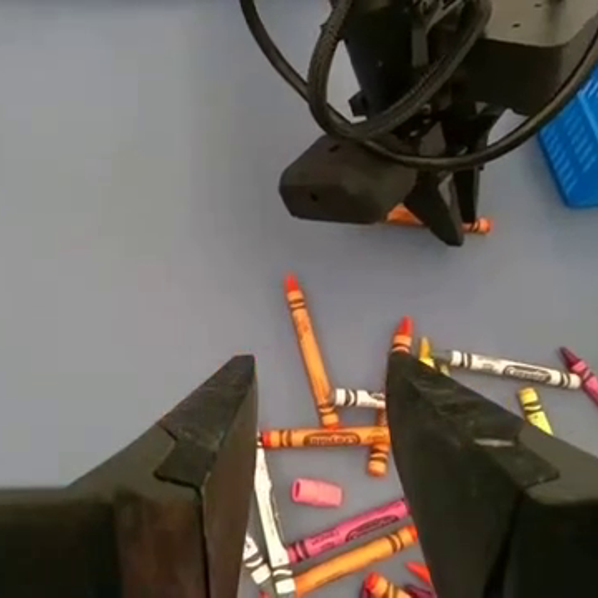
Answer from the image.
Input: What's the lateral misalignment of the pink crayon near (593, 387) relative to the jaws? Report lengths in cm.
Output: 17.7 cm right, approximately.
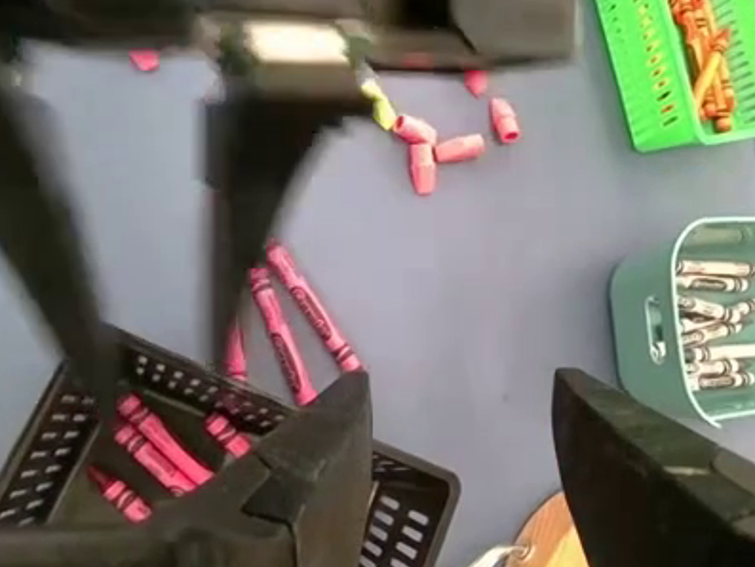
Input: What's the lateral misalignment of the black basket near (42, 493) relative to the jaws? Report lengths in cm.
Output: 14.3 cm left, approximately.
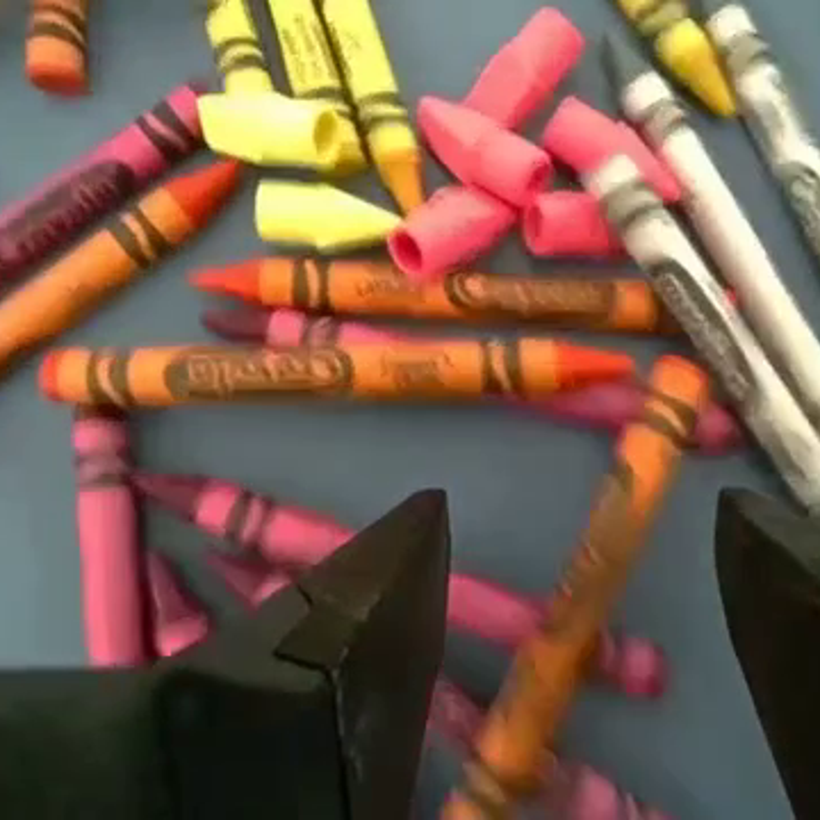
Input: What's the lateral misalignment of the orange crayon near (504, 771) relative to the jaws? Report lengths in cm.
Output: 1.2 cm left, approximately.
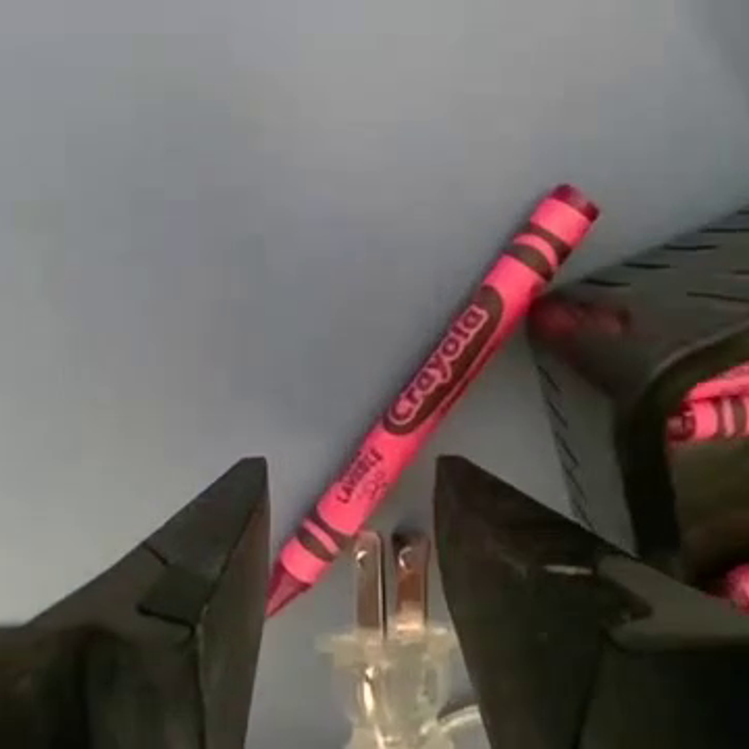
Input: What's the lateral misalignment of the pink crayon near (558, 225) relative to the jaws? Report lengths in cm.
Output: 3.1 cm right, approximately.
